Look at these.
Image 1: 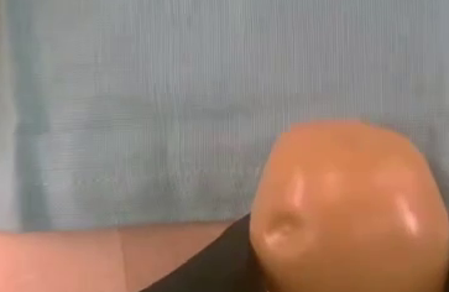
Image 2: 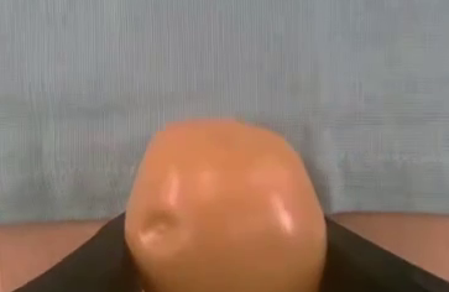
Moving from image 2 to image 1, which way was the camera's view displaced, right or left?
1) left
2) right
1
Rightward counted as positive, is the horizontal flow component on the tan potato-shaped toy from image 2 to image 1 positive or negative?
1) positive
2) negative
1
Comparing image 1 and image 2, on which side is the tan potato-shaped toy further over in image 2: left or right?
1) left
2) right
1
